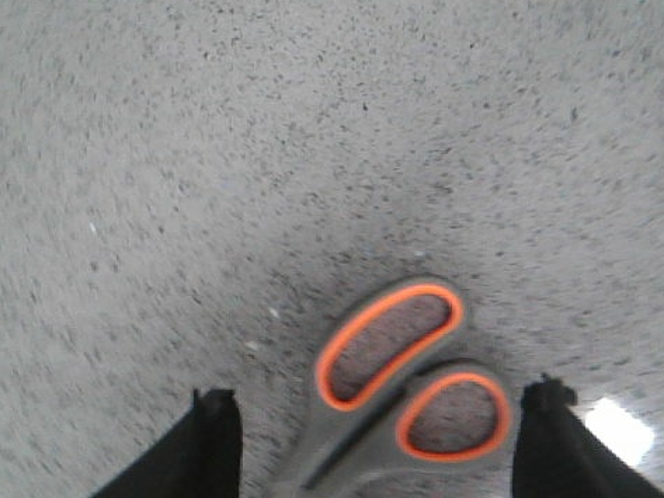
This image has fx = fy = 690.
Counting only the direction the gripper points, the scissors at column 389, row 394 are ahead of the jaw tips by 13.6 cm.
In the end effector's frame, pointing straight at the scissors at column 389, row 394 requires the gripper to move down.
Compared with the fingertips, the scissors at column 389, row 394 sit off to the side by 0.5 cm to the right.
